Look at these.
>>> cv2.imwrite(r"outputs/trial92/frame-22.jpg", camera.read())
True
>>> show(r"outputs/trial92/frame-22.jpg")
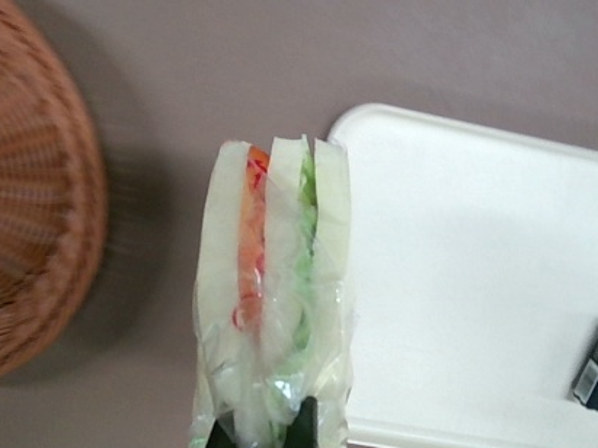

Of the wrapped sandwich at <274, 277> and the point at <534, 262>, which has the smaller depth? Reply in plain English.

The wrapped sandwich at <274, 277> is in front.

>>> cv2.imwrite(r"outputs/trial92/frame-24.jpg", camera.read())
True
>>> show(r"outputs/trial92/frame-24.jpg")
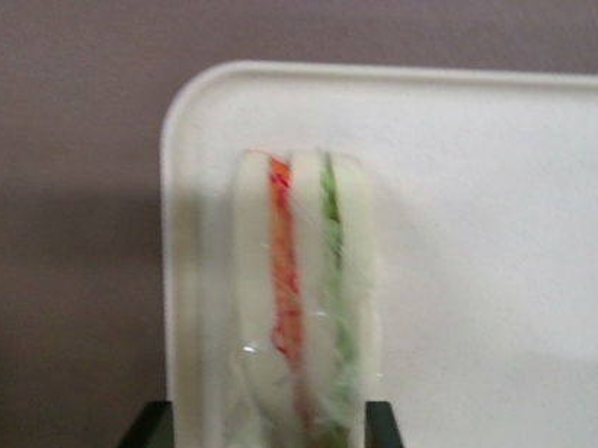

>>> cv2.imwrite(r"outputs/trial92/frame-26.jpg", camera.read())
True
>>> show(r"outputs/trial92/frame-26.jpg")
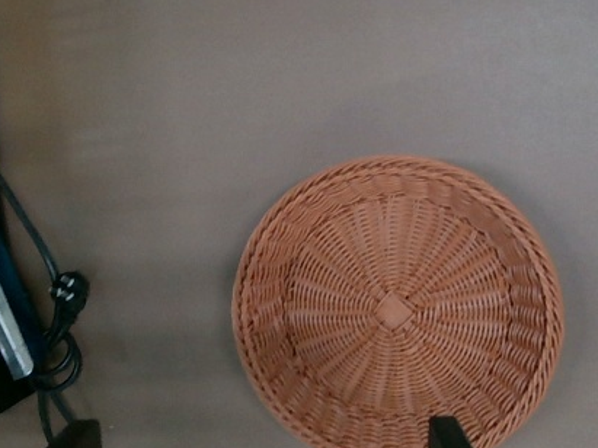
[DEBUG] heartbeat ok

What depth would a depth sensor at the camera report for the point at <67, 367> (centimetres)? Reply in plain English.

About 63.6 cm from the camera.

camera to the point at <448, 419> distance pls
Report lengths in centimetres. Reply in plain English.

13.6 cm, roughly.

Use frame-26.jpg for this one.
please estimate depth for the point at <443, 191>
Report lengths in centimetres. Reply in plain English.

About 49.0 cm from the camera.

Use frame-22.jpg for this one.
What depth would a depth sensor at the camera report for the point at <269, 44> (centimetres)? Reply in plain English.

Its depth is about 39.2 cm.

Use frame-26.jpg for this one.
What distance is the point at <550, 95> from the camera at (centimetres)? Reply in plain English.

It's about 48.9 cm away.

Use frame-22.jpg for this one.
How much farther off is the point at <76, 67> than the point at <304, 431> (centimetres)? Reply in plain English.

Roughly 26.4 cm farther from the camera.

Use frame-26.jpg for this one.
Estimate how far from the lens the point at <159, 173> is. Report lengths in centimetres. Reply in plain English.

Looks like 58.5 cm.

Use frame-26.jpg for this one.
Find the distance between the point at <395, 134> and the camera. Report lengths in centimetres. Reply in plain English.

I'd say 52.5 cm.

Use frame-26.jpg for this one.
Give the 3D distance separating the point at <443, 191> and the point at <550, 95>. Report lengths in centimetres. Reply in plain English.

Roughly 12.9 cm in a straight line.

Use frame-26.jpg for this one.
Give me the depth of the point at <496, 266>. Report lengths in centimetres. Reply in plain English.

50.6 cm or so.

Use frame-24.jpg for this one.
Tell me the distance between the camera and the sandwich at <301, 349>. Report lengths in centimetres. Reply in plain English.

Roughly 18.5 cm from the viewpoint.

